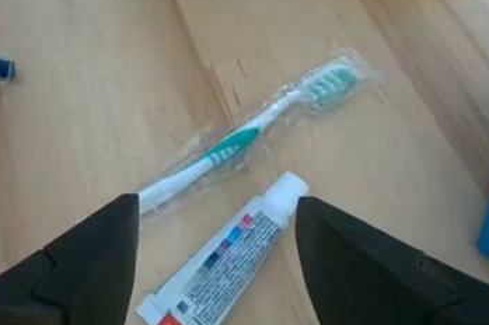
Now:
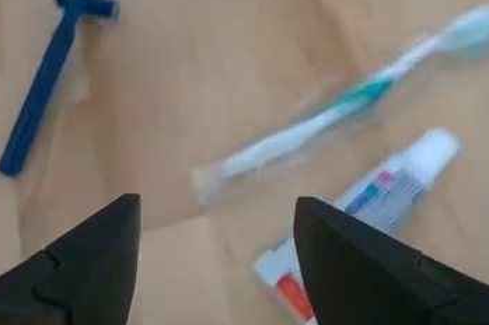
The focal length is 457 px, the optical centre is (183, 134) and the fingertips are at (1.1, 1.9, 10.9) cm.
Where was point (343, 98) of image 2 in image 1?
[217, 147]
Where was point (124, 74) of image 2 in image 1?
[19, 132]
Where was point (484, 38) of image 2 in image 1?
[333, 91]
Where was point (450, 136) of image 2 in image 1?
[300, 179]
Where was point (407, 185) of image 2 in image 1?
[265, 226]
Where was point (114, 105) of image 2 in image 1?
[9, 162]
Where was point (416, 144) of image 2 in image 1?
[273, 187]
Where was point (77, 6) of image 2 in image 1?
out of view
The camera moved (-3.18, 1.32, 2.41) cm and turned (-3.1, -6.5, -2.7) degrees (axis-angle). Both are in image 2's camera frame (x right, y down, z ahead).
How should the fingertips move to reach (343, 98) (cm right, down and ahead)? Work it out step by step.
In image 1: (217, 147)
Lens distortion: small
Without the rotation = (217, 147) rotated by (3.1, 6.5, 2.7) degrees = (270, 125)
Parallax in x = 270 - 343 = -73 px
Pixels from centre = 270 - 183 = 87 px
Depth = (focal length * move right - pixels from centre * move ahead) / parallax = (457 * (-3.18) - 87 * 2.41) / (-73) = (-1453.26 - 209.67) / (-73) = -1662.93 / (-73) = 22.8 cm
Right of the camera = (x - centre x) * depth / focal length = (343 - 183) * 22.8 / 457 = 8.0 cm
Down from the camera = (y - centre y) * depth / focal length = (98 - 134) * 22.8 / 457 = -1.8 cm
From the fingertips = (right, down, depth) - fingertips = (8.0, -1.8, 22.8) - (1.1, 1.9, 10.9) = (6.9, -3.7, 11.9) cm
Between the fingers? no
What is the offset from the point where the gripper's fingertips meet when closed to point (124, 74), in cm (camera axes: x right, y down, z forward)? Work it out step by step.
In image 1: (19, 132)
Lens distortion: small
Without the rotation = (19, 132) rotated by (3.1, 6.5, 2.7) degrees = (76, 101)
Parallax in x = 76 - 124 = -48 px
Pixels from centre = 76 - 183 = -107 px
Depth = (focal length * move right - pixels from centre * move ahead) / parallax = (457 * (-3.18) - (-107) * 2.41) / (-48) = (-1453.26 - (-257.87)) / (-48) = -1195.39 / (-48) = 24.9 cm
Right of the camera = (x - centre x) * depth / focal length = (124 - 183) * 24.9 / 457 = -3.2 cm
Down from the camera = (y - centre y) * depth / focal length = (74 - 134) * 24.9 / 457 = -3.3 cm
From the fingertips = (right, down, depth) - fingertips = (-3.2, -3.3, 24.9) - (1.1, 1.9, 10.9) = (-4.3, -5.2, 14.0) cm
Between the fingers? no
